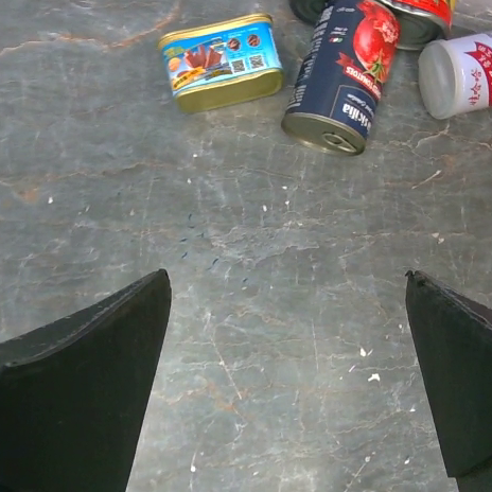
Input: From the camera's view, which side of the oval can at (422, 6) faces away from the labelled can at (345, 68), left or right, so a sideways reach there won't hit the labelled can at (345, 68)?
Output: Right
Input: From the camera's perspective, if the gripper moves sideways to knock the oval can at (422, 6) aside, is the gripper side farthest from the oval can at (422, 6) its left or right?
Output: Left
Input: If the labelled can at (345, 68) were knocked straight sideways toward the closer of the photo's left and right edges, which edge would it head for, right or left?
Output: Right
